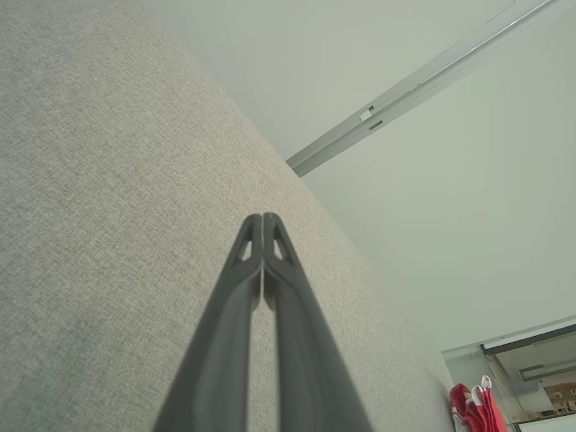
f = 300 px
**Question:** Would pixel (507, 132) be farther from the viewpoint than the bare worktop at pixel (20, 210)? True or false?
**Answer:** true

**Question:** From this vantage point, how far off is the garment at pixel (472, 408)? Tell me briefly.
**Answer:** Depth: 48.3 centimeters.

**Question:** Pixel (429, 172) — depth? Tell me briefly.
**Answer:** Somewhere near 79.5 centimeters.

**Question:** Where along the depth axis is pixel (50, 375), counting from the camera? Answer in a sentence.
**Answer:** Pixel (50, 375) sits about 11.3 centimeters away.

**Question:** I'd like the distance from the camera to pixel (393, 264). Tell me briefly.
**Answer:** About 99.3 centimeters from the camera.

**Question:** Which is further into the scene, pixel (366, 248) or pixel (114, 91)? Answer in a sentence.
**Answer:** Pixel (366, 248) is more distant.

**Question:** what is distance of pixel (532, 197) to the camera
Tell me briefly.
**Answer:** About 81.0 centimeters from the camera.

